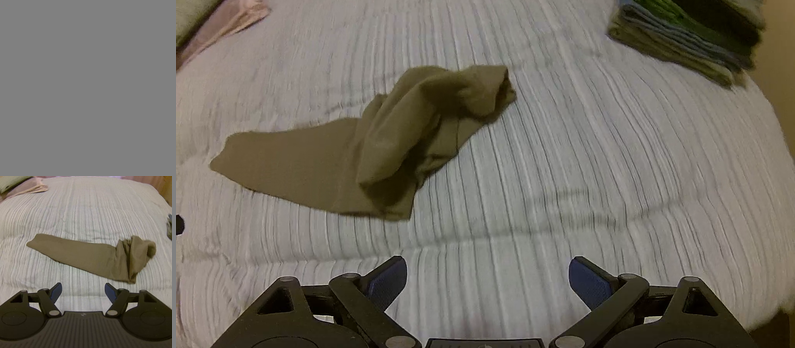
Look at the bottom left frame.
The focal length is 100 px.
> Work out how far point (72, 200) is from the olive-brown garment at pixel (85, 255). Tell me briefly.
~464 mm
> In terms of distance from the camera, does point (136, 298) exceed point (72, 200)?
No.
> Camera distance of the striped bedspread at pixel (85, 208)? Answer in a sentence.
Its depth is about 563 mm.
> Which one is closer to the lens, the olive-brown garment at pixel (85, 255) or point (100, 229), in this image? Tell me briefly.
Should be the olive-brown garment at pixel (85, 255).
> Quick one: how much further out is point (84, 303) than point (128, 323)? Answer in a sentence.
It's 294 mm deeper.
